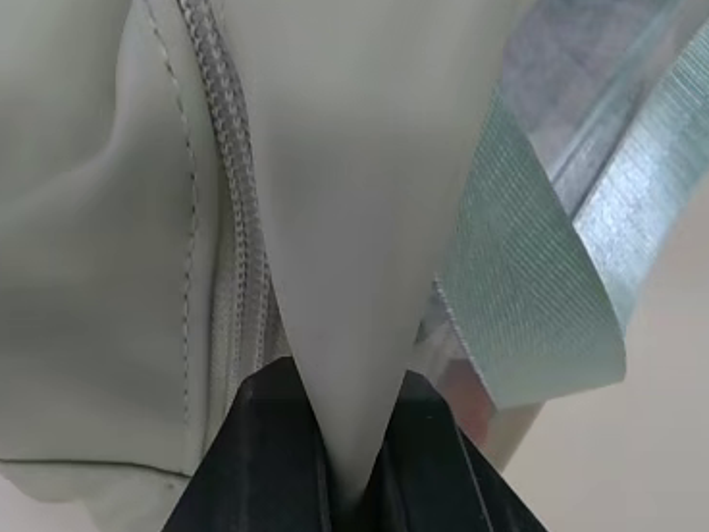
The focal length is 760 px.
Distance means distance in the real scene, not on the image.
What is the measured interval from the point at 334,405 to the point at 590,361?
65mm

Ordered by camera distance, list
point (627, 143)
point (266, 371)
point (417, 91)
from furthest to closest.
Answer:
point (627, 143) > point (266, 371) > point (417, 91)

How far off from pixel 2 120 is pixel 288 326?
0.152 feet

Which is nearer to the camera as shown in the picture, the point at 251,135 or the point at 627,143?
the point at 251,135

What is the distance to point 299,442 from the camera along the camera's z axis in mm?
70

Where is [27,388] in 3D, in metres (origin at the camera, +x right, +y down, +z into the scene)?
(-0.049, 0.018, 0.110)

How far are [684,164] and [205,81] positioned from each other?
0.123 m

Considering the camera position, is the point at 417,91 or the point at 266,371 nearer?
the point at 417,91

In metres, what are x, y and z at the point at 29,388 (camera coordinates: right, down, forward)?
(-0.049, 0.018, 0.110)

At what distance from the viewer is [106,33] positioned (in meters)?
0.093

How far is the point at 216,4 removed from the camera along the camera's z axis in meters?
0.078

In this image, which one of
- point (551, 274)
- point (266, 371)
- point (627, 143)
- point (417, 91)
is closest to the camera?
point (417, 91)

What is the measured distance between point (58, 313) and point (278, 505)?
0.053 metres

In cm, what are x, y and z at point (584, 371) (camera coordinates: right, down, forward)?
(3.6, 1.7, 12.5)

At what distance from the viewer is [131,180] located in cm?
8.9

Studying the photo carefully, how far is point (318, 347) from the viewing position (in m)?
0.072

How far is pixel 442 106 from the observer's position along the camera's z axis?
2.63 inches

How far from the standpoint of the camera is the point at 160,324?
0.340ft

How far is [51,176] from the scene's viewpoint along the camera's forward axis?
0.092m

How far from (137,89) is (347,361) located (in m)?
0.039

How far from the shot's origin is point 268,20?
7.3cm
